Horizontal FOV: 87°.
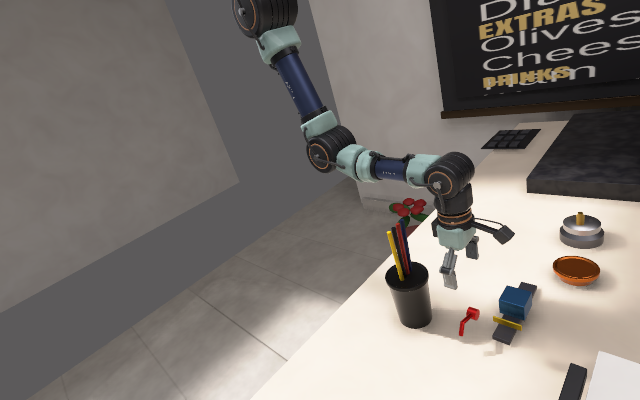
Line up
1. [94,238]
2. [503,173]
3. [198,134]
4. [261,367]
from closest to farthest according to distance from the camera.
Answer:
[503,173] < [261,367] < [94,238] < [198,134]

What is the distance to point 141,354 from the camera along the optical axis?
7.720ft

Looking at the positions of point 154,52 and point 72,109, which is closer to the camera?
point 72,109

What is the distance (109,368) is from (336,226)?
6.696 feet

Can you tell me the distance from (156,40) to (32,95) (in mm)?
1533

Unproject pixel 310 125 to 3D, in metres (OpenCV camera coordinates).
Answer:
(-0.022, -0.175, 0.790)

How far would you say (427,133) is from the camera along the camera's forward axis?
8.238 ft

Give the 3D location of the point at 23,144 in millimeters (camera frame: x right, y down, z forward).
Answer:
(-3127, -585, 3555)

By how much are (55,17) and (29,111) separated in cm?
105.2

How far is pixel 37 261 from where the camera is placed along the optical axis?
3.74 meters

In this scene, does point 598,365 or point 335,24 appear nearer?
point 598,365

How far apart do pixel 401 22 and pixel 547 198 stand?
5.279 ft

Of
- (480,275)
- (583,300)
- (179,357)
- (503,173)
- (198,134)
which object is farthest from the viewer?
(198,134)

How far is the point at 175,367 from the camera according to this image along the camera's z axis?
7.053ft

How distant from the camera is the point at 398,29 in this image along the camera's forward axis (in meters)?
2.28

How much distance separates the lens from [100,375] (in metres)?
2.28

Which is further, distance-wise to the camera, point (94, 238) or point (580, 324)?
point (94, 238)

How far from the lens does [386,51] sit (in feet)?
7.94

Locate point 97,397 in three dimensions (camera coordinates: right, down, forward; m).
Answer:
(-1.392, 1.236, 2.109)

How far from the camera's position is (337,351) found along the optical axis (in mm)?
850

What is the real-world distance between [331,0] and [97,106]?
3.09 metres

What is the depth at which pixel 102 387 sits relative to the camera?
7.134 feet

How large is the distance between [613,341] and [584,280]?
15.5 centimetres
